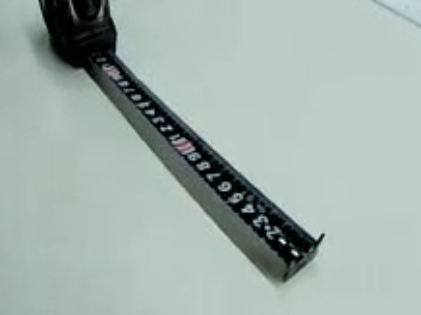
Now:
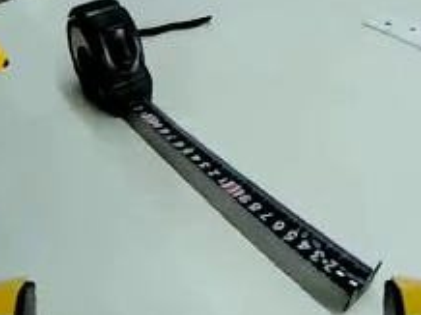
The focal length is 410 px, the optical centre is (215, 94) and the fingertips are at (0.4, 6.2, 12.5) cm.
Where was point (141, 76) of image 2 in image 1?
[106, 27]
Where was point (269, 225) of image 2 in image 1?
[215, 185]
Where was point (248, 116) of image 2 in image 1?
[211, 73]
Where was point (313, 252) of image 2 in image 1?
[257, 216]
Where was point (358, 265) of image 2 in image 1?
[301, 235]
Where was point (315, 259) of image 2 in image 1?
[258, 225]
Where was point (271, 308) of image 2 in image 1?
[210, 271]
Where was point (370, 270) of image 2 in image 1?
[313, 240]
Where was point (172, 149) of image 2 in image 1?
[129, 103]
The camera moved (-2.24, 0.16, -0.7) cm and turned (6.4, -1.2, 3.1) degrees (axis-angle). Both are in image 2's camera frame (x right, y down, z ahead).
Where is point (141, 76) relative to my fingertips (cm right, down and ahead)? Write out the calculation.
Same point in image 1: (106, 27)
Lens distortion: too large to triangulate
Depth ≈ 33.0 cm
Right of the camera = (x − centre x) × depth / focal length = (141 − 215) × 33.0 / 410 = -6.0 cm
Down from the camera = (y − centre y) × depth / focal length = (76 − 94) × 33.0 / 410 = -1.4 cm
Offset = (right, down, depth) − fingertips = (-6.0, -1.4, 33.0) − (0.4, 6.2, 12.5) = (-6.4, -7.6, 20.5) cm
If I closed now, would that point be between the fingertips? no
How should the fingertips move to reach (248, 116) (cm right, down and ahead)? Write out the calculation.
Same point in image 1: (211, 73)
Lens distortion: small
Without the rotation = (211, 73) rotated by (-6.4, 1.2, -3.1) degrees = (220, 119)
Parallax in x = 220 − 248 = -28 px
Pixels from centre = 220 − 215 = 5 px
Depth = (focal length × move right − pixels from centre × move ahead) / parallax = (410 × (-2.24) − 5 × (-0.7)) / (-28) = (-918.4 − (-3.5)) / (-28) = -914.9 / (-28) = 32.7 cm
Right of the camera = (x − centre x) × depth / focal length = (248 − 215) × 32.7 / 410 = 2.6 cm
Down from the camera = (y − centre y) × depth / focal length = (116 − 94) × 32.7 / 410 = 1.8 cm
Offset = (right, down, depth) − fingertips = (2.6, 1.8, 32.7) − (0.4, 6.2, 12.5) = (2.2, -4.4, 20.2) cm
If I closed now, would that point be between the fingertips? no
